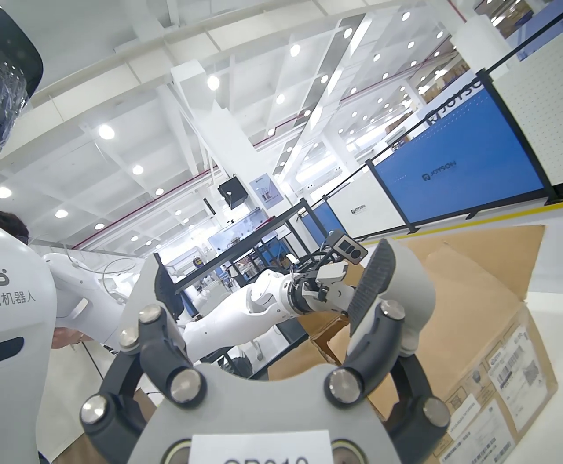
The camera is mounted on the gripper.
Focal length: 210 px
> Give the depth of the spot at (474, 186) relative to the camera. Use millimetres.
Estimated at 2023 millimetres.
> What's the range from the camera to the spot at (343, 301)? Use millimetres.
I'd estimate 298 millimetres.
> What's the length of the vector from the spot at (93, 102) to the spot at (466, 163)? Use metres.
It comes to 4.698 metres.
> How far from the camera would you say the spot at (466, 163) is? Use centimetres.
The spot at (466, 163) sits about 197.5 centimetres away.
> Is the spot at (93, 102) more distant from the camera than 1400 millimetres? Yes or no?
Yes.
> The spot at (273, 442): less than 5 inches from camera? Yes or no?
Yes.
